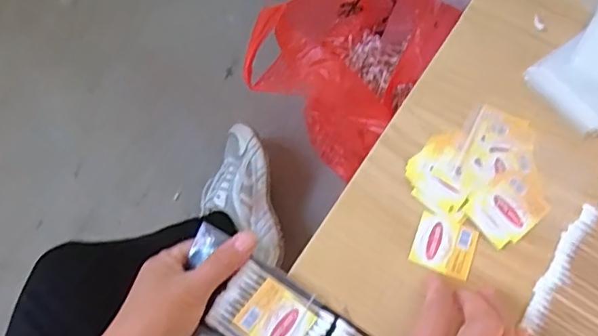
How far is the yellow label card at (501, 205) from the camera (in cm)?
39.9
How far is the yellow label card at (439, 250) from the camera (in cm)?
38.7
